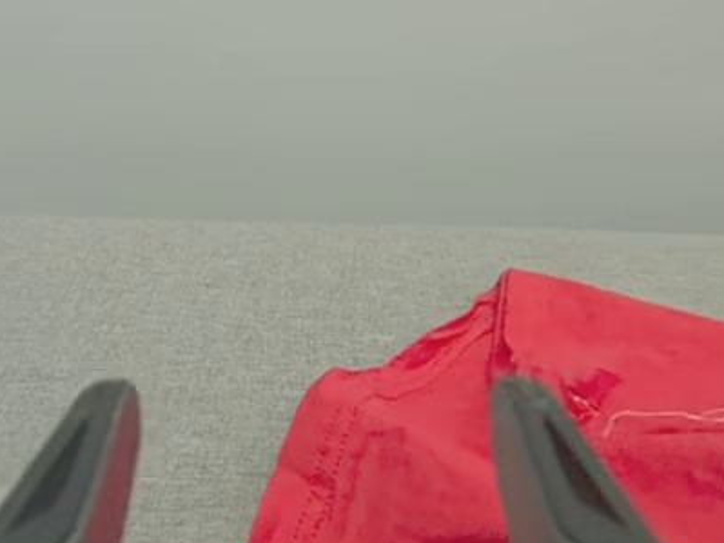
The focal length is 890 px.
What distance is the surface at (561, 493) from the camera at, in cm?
about 8.8 cm
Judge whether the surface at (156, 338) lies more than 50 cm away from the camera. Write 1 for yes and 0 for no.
0
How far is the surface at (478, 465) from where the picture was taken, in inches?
about 9.3 in
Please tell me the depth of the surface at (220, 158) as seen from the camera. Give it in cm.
about 67.6 cm
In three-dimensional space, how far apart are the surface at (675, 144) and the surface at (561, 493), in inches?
about 24.6 in
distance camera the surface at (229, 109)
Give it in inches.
about 25.8 in
